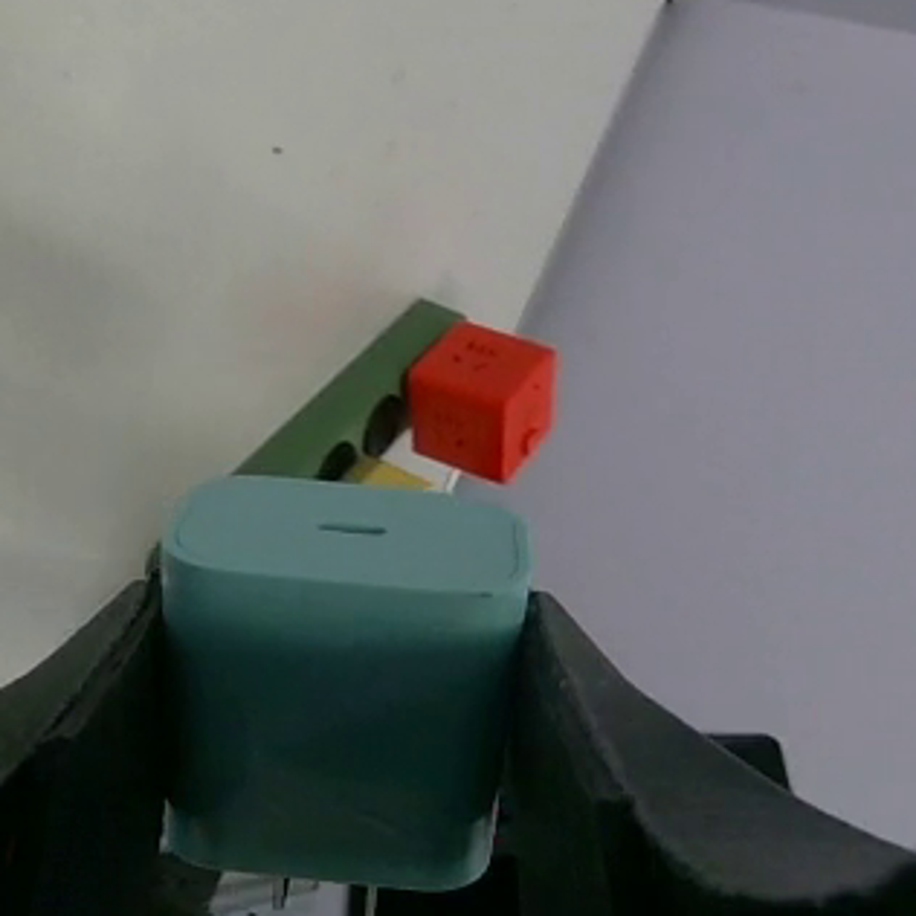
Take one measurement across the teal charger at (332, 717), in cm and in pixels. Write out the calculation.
True size ≈ 4.8 cm
Endpoints: (319, 879), (353, 484)
Apparent size = √((353 − 319)² + (879 − 484)²) = 396 px
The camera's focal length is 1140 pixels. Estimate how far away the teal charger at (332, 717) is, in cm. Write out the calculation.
Distance = focal length × true size / apparent size = 1140 × 4.8 / 396 = 13.8 cm
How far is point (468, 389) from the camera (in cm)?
59.7
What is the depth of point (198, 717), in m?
0.129
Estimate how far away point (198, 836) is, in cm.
13.5
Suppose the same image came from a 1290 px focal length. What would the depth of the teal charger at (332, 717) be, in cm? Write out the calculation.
Distance = focal length × true size / apparent size = 1290 × 4.8 / 396 = 15.6 cm
